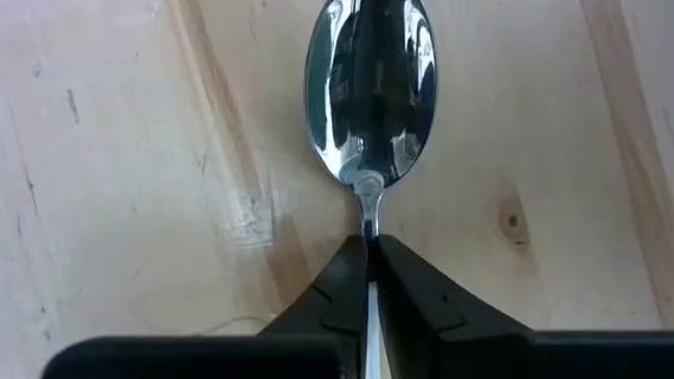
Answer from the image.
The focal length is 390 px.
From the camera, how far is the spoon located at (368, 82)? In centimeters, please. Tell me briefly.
Maybe 9.2 cm.

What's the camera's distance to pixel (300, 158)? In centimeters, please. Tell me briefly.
10.1 cm.

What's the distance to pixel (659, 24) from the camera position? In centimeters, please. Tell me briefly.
The camera is 10.3 cm from pixel (659, 24).

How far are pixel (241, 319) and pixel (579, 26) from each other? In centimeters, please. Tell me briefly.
~12.0 cm

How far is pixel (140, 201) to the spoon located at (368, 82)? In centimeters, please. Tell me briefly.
Straight line: 6.6 cm.

